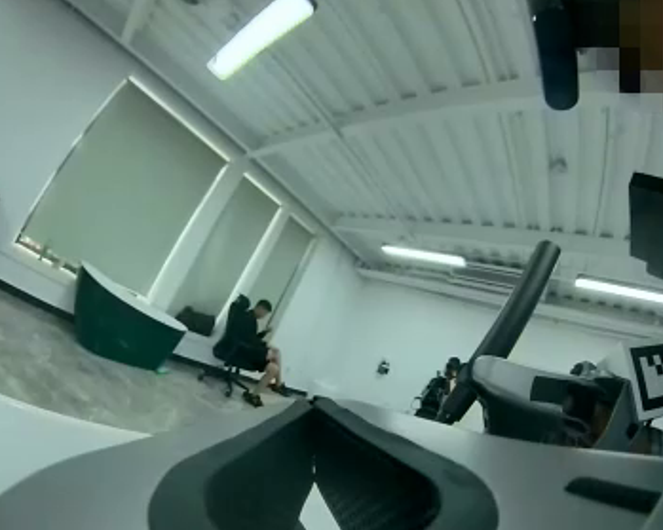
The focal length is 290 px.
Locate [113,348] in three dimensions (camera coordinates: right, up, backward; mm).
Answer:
(-2057, -825, -2240)

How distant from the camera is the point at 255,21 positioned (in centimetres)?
146.3

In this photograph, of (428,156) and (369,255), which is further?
(369,255)

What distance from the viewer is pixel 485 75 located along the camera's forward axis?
5.316ft

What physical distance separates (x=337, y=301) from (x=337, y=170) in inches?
97.02

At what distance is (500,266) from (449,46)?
2.731m

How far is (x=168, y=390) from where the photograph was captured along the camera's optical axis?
239.0cm

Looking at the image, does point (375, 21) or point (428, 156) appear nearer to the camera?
point (375, 21)

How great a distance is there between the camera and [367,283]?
5415 millimetres

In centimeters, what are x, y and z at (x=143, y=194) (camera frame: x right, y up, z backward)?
(-219.0, 82.0, -288.4)

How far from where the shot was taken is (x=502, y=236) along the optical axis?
9.799ft

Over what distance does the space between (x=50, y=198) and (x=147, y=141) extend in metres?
1.269

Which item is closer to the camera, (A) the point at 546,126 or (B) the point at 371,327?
(A) the point at 546,126

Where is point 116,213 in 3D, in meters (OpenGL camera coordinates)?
(-2.417, 0.571, -2.701)

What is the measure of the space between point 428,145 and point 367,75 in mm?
867

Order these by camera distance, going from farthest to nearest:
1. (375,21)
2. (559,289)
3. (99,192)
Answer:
(559,289), (99,192), (375,21)

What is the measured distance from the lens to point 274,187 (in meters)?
4.070

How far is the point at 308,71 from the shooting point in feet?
7.180

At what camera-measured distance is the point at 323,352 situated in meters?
5.031

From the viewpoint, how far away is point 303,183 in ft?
13.112

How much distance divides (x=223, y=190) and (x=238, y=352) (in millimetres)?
2091

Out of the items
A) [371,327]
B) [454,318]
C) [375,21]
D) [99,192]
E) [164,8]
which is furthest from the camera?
[371,327]

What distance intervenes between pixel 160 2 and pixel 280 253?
345.2cm
